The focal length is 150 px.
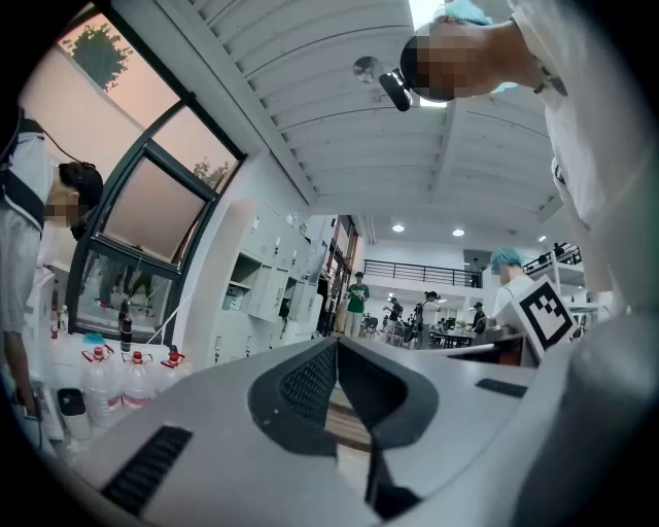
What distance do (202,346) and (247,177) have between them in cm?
156.1

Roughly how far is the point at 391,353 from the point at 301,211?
2.53 m

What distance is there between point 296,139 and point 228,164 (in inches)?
33.75

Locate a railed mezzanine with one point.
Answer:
(418, 273)

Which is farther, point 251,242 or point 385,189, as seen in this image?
point 385,189

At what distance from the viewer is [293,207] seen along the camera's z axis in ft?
7.27

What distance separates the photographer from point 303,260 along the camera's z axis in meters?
1.78

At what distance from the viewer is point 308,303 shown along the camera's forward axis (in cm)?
160.8

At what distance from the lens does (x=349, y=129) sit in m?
1.35

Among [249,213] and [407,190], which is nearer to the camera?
[249,213]

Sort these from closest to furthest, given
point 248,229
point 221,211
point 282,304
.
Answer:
point 248,229, point 221,211, point 282,304

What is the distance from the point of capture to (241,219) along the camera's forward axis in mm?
1070

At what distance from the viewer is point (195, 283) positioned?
3.416 ft

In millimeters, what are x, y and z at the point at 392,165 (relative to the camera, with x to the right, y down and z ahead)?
(759, -1199, 1664)

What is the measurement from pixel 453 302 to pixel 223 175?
5.99 meters

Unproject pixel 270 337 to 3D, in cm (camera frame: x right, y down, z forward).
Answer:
(-57.9, 71.5, 134.7)

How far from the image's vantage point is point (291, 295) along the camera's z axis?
1676mm

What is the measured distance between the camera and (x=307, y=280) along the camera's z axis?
177.9cm
